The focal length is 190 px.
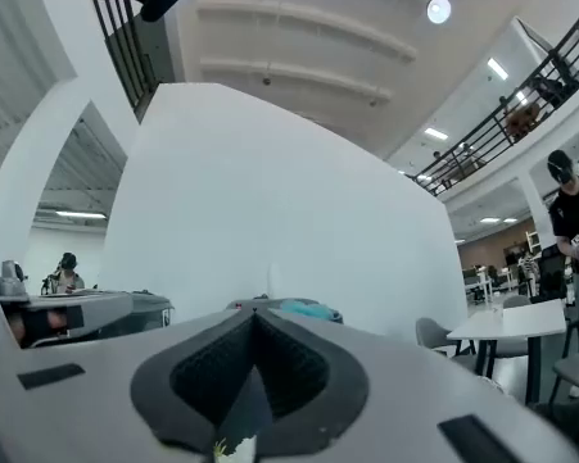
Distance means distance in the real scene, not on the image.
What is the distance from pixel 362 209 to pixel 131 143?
2433 mm

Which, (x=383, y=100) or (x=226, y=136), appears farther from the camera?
(x=383, y=100)

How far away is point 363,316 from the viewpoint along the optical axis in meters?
1.554

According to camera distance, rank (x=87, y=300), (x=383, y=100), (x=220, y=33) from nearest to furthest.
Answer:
1. (x=87, y=300)
2. (x=220, y=33)
3. (x=383, y=100)

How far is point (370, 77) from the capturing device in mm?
3940

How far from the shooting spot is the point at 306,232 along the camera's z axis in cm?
163.0

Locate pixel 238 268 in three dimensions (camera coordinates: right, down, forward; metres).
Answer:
(-0.371, 0.279, 1.388)

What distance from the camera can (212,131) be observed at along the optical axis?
1.704 meters

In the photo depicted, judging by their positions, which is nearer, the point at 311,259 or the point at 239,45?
the point at 311,259

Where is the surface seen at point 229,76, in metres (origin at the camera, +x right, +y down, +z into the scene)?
(-1.328, -3.736, 3.661)

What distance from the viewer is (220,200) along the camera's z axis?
1506 millimetres

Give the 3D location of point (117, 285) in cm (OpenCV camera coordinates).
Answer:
(-126.4, 44.6, 110.3)

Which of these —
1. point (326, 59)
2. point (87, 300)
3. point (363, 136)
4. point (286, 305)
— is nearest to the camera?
point (87, 300)

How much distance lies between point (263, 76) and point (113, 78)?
3858mm

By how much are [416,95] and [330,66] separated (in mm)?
2234

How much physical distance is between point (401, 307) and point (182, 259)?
192.7 cm

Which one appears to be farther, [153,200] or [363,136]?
[363,136]

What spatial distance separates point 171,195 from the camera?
1408mm

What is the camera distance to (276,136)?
1903 millimetres

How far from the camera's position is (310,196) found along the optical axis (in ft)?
5.774

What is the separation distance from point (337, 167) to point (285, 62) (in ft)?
11.690

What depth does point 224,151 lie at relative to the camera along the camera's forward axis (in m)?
1.660

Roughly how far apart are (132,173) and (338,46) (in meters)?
4.837
